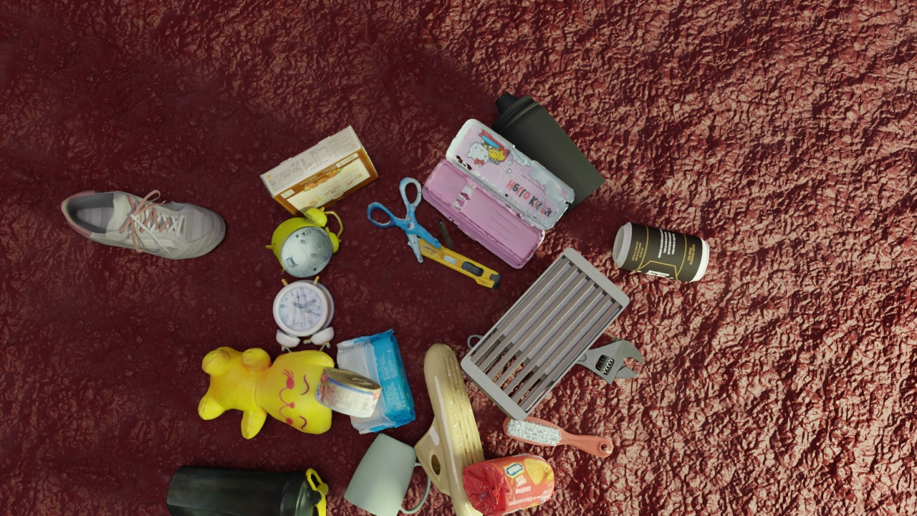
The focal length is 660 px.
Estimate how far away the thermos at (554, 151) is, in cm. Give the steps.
Opposite edges: (498, 98), (591, 194)
True size parallel to the image plane ≈ 20.5 cm
Size in pixels = √((591 − 498)² + (194 − 98)²) = 134 px
Distance from the camera = focal length × true size / size in pixels = 660 × 20.5 / 134 = 101.0 cm
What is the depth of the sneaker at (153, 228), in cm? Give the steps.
Opposite edges: (62, 201), (224, 237)
True size parallel to the image plane ≈ 25.0 cm
Size in pixels = √((224 − 62)² + (237 − 201)²) = 166 px
Distance from the camera = focal length × true size / size in pixels = 660 × 25.0 / 166 = 99.4 cm
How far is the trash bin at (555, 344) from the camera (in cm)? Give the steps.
Opposite edges: (601, 273), (487, 396)
True size parallel to the image plane ≈ 24.3 cm
Size in pixels = √((601 − 487)² + (396 − 273)²) = 168 px
Distance from the camera = focal length × true size / size in pixels = 660 × 24.3 / 168 = 95.5 cm
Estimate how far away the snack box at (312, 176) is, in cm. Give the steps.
Opposite edges: (275, 200), (366, 150)
True size parallel to the image plane ≈ 15.3 cm
Size in pixels = √((366 − 275)² + (200 − 150)²) = 104 px
Distance from the camera = focal length × true size / size in pixels = 660 × 15.3 / 104 = 97.1 cm
